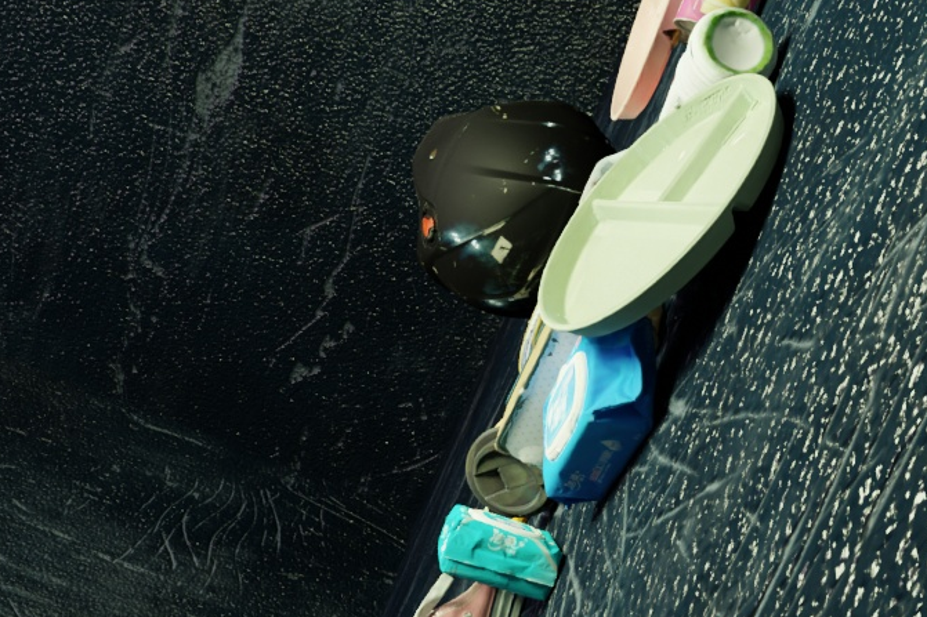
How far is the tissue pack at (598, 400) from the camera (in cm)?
92.3
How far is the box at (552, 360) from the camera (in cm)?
102.0
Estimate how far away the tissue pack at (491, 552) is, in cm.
105.7
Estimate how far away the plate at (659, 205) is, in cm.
89.3
